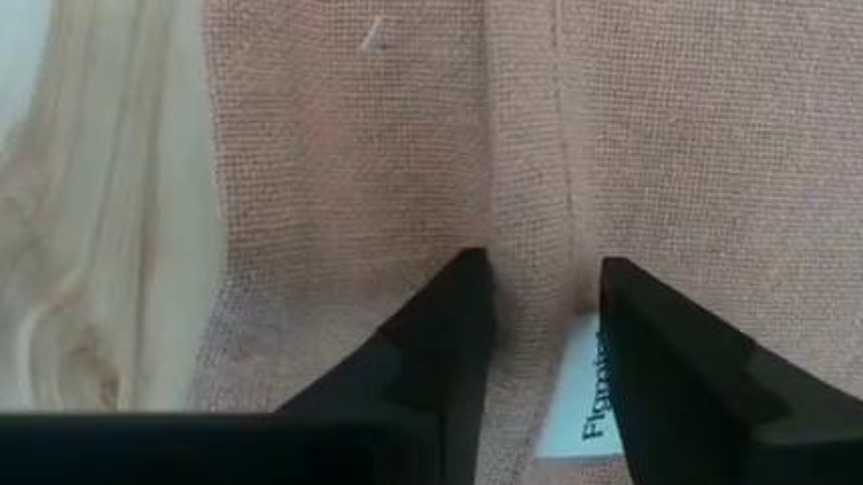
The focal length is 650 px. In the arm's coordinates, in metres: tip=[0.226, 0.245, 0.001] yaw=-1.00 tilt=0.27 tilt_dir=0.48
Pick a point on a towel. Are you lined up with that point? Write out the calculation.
Towel: pixel (548, 232)
Going straight down, the gripper lands at: (546, 276)
Error right in the image ~ 0.000 m
Error up in the image ~ 0.007 m
Image right, in the arm's axes = (cos(yaw), sin(yaw)) = (cos(-1.00), sin(-1.00)) = (0.540, -0.841)
Image up, in the arm's axes = (-sin(yaw), cos(yaw)) = (0.841, 0.540)
Move = error right * image right + error up * image up = 0.000 * (0.540, -0.841) + 0.007 * (0.841, 0.540) = (0.006, 0.004) m
Target = tip + move = (0.226, 0.245) + (0.006, 0.004) = (0.232, 0.249) m
Distance to move = sqrt(0.006**2 + 0.004**2) = 0.007 m
Lined up (within 0.02 m)? 0.007 < 0.02, so yes
